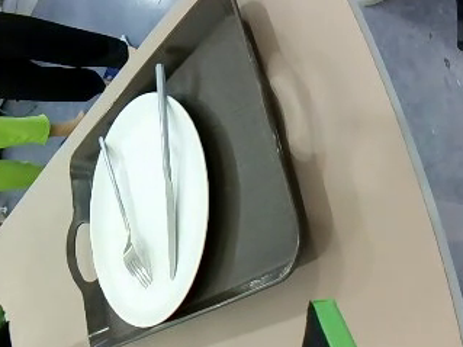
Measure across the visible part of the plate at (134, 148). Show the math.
Real span: about 25.8 cm
Edge pixels: (149, 93), (149, 325)
Span in pixels = 325 - 93 = 232 px
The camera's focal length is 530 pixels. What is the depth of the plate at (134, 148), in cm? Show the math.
Depth = focal length * real span / span in pixels = 530 * 25.8 / 232 = 58.9 cm
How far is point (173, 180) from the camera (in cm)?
54.1
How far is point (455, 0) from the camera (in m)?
1.18
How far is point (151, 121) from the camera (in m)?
0.59
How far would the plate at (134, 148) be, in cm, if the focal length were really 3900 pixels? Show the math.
Depth = focal length * real span / span in pixels = 3900 * 25.8 / 232 = 433.7 cm
